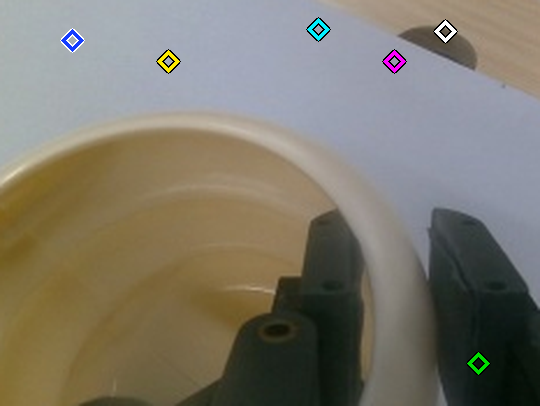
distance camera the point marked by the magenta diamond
9.7 inches

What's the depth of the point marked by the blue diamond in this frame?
10.9 inches

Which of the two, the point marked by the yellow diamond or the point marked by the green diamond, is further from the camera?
the point marked by the yellow diamond

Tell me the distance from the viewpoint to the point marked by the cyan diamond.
10.4 inches

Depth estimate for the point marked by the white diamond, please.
11.2 inches

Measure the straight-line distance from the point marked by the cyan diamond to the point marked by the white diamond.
3.1 inches

